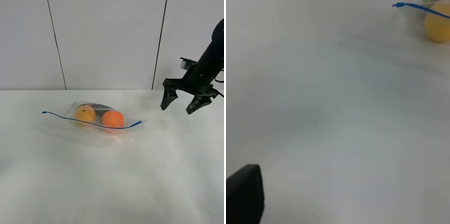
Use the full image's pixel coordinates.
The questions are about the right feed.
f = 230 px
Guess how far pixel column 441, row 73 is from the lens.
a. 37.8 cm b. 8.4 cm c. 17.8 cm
a
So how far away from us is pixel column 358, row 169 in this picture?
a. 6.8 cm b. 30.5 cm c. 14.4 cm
b
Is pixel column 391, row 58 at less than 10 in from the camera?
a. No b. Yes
a
